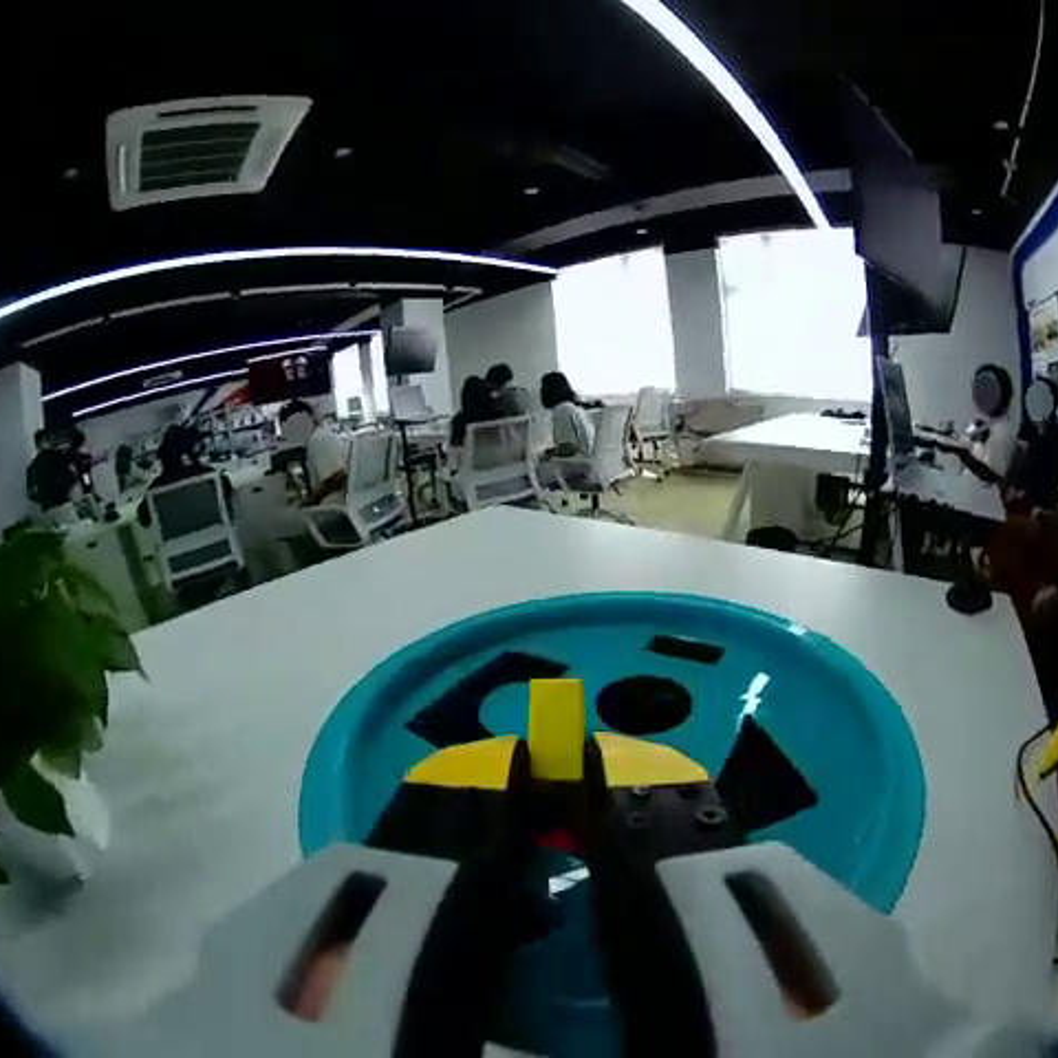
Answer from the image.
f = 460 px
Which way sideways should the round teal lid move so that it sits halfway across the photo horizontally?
left

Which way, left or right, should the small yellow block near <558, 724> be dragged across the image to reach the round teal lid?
right

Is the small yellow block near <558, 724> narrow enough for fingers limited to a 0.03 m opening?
yes

